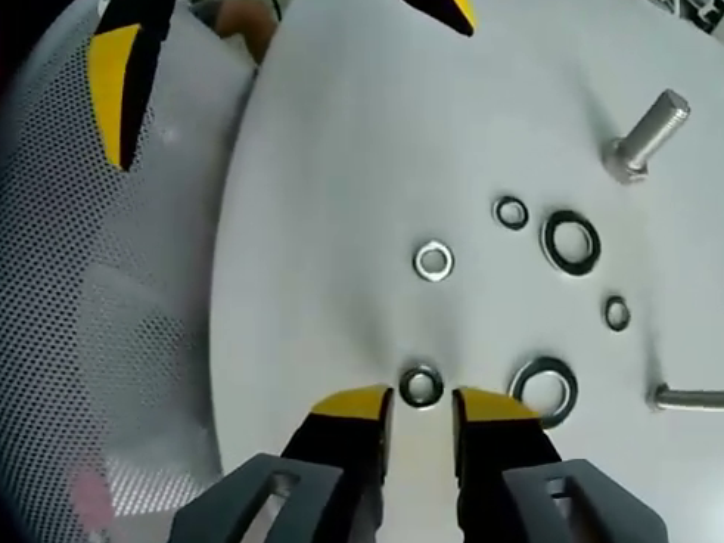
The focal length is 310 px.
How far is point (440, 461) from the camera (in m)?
0.12
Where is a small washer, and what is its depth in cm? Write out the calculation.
Pixel: (422, 387)
Edges: (398, 386), (443, 386)
Apparent size = 443 - 398 = 45 px
Physical size: about 1.9 cm
Depth = focal length * physical size / apparent size = 310 * 1.9 / 45 = 13.1 cm
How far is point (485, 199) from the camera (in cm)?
15.6
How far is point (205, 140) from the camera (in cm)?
16.3
